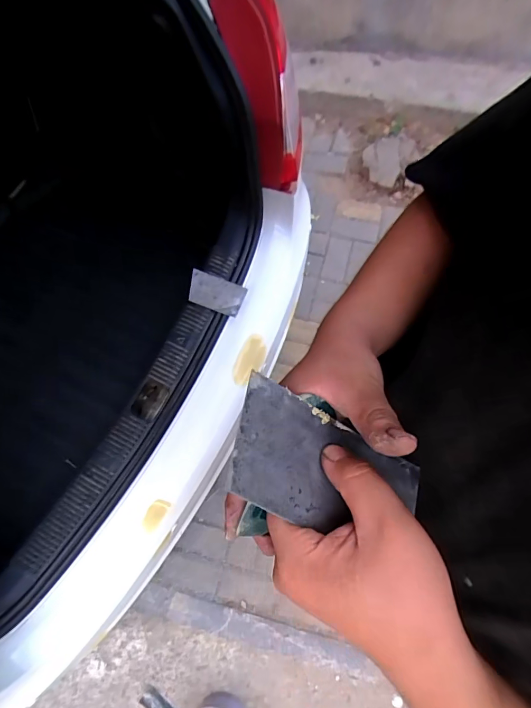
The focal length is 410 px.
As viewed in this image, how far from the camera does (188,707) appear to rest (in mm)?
1165

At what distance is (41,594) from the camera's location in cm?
72.1

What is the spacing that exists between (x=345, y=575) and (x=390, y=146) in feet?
6.24

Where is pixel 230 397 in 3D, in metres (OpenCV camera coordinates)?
(-0.083, 0.103, 0.957)

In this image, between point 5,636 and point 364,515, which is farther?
point 5,636

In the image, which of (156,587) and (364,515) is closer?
(364,515)

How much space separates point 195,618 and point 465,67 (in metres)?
2.34

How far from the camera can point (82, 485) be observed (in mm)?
779

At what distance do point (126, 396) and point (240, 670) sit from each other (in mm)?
925

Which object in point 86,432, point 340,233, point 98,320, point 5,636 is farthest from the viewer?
point 340,233

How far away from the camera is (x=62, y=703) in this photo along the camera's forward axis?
1.18 meters

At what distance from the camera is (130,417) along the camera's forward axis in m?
0.83

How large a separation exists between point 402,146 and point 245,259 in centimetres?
123.7

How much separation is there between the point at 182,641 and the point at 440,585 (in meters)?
1.32

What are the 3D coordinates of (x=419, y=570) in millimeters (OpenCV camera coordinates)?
(79, 112, 208)

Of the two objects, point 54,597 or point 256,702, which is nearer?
point 54,597

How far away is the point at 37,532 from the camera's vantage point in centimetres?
74.4

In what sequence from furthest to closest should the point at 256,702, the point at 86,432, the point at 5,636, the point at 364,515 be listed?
the point at 256,702, the point at 86,432, the point at 5,636, the point at 364,515

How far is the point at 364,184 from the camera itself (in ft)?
5.68

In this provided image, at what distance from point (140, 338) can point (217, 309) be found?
23.9cm

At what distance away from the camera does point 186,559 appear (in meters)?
1.29

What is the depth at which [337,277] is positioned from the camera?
169.9 centimetres

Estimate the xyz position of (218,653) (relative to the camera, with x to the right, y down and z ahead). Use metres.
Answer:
(-0.145, 0.918, 1.202)
